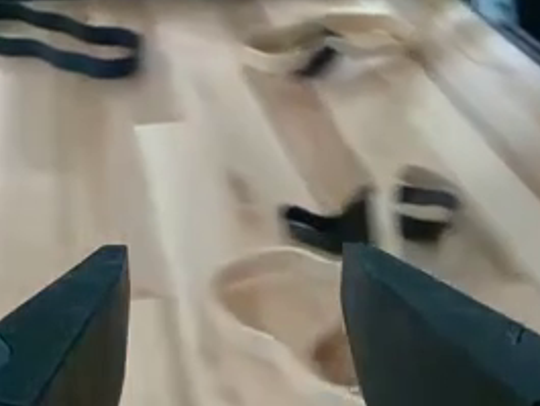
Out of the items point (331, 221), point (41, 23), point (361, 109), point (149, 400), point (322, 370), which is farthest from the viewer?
point (41, 23)

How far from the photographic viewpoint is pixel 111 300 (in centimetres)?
8.5

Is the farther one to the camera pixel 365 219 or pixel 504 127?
pixel 504 127

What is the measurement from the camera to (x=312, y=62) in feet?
1.586

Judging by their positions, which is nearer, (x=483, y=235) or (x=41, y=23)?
(x=483, y=235)

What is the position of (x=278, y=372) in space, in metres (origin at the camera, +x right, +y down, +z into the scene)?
(0.003, 0.073, 0.294)

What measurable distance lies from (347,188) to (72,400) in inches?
13.05

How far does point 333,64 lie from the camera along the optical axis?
1.641 ft

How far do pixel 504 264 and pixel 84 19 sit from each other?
1.198ft

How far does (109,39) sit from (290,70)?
0.459ft

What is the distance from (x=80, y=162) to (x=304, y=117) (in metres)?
0.152

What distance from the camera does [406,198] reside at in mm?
359

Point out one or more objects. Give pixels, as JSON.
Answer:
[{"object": "tan band", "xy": [286, 298]}]

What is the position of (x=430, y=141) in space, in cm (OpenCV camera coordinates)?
(10.1, -4.0, 43.7)

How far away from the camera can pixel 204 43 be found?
507 millimetres

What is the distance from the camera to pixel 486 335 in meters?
0.078

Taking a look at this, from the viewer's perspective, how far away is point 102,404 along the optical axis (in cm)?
8.4

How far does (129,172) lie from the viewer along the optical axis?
38.3cm
